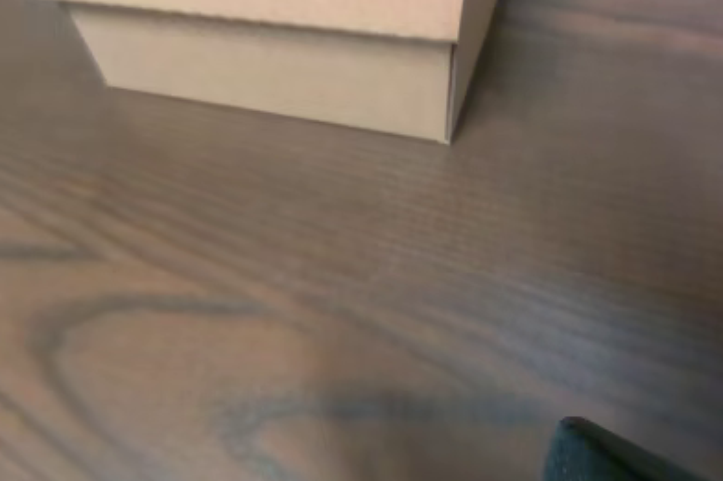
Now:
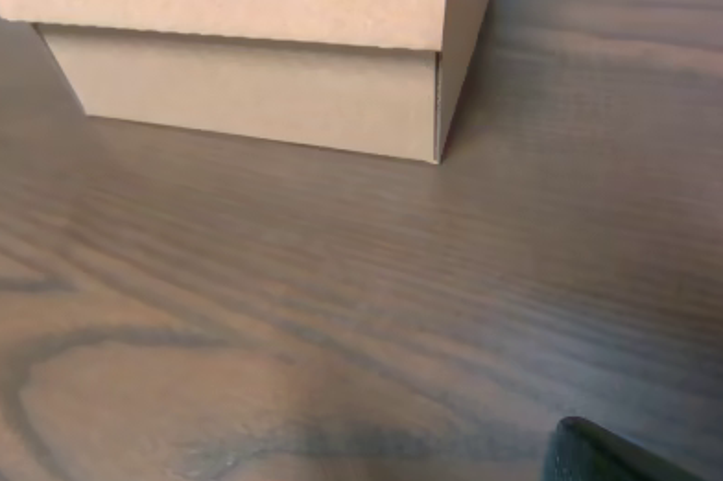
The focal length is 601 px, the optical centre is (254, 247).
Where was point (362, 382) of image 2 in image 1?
[373, 350]
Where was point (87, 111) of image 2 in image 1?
[109, 82]
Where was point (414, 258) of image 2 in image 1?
[424, 235]
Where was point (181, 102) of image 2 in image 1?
[202, 78]
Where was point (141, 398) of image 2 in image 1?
[168, 362]
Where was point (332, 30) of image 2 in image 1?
[353, 18]
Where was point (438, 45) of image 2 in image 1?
[454, 36]
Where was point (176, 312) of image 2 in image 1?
[199, 282]
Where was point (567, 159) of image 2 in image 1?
[572, 141]
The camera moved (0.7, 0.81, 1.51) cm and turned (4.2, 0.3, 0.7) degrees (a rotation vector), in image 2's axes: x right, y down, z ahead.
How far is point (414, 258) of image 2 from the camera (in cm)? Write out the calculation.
In image 1: (424, 235)
Lens distortion: small
With the camera's turn undone = (424, 235) rotated by (-4.2, -0.3, -0.7) degrees = (421, 277)
Parallax in y = 277 - 258 = 19 px
Pixels from centre = 277 - 247 = 30 px
Depth = (focal length × move down - pixels from centre × move ahead) / parallax = (601 × 0.81 - 30 × 1.51) / 19 = (486.81 - 45.3) / 19 = 441.51 / 19 = 23.2 cm
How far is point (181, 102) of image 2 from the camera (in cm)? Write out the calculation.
In image 1: (202, 78)
Lens distortion: small
With the camera's turn undone = (202, 78) rotated by (-4.2, -0.3, -0.7) degrees = (198, 125)
Parallax in y = 125 - 102 = 23 px
Pixels from centre = 125 - 247 = -122 px
Depth = (focal length × move down - pixels from centre × move ahead) / parallax = (601 × 0.81 - (-122) × 1.51) / 23 = (486.81 - (-184.22)) / 23 = 671.03 / 23 = 29.2 cm
